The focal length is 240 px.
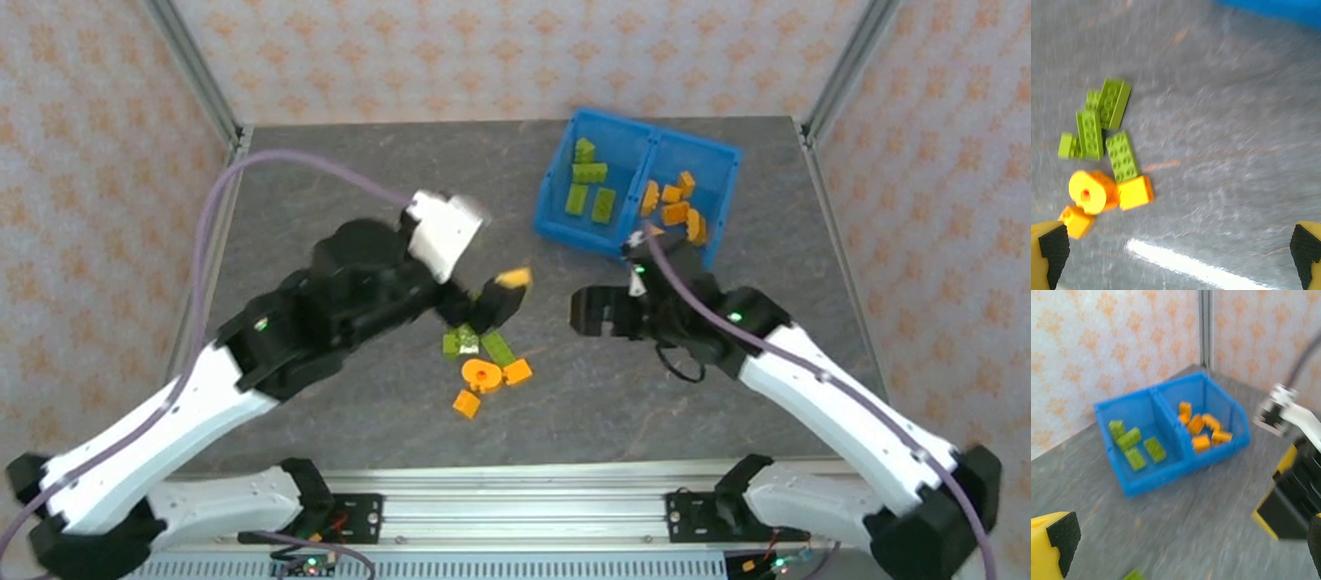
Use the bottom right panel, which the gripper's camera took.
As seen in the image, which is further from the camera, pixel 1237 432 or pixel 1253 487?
pixel 1237 432

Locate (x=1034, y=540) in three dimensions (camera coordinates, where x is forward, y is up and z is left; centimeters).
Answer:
(7.1, -3.1, 4.1)

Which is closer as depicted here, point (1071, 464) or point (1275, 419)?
point (1275, 419)

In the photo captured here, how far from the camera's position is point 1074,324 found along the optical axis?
1.875 feet

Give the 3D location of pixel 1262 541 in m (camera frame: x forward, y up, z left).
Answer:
(0.428, -0.198, -0.161)

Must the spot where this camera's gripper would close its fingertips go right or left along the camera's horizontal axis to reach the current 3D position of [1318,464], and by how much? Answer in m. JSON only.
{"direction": "right", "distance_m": 0.120}

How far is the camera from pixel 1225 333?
82.2 centimetres

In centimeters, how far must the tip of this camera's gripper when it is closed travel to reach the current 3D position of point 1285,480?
14.4

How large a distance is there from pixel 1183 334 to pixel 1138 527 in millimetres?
640

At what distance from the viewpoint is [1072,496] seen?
1.779 ft

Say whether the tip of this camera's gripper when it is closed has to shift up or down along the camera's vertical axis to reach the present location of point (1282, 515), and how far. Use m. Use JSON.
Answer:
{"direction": "down", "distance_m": 0.039}

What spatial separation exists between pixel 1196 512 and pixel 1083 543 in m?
0.225

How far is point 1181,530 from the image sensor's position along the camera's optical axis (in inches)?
18.10

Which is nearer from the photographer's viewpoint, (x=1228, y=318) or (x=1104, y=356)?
(x=1104, y=356)

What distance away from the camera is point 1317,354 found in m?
0.630

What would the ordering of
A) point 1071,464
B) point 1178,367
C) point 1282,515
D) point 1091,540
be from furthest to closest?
point 1178,367, point 1071,464, point 1091,540, point 1282,515

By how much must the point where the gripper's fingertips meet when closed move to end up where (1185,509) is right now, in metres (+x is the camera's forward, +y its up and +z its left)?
(0.398, -0.120, -0.013)

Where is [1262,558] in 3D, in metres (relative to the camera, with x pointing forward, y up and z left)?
(0.407, -0.218, -0.153)

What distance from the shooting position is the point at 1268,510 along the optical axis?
219mm

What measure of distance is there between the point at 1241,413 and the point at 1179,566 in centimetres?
33.3

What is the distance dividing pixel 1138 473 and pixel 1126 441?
91 millimetres

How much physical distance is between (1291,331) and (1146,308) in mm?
416

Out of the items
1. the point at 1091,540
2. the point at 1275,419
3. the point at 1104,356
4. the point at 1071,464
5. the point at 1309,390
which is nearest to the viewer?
the point at 1275,419

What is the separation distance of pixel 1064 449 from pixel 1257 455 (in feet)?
1.656

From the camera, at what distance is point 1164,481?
1.672 feet

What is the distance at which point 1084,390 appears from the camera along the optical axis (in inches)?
26.18

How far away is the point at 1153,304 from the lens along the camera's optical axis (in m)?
0.688
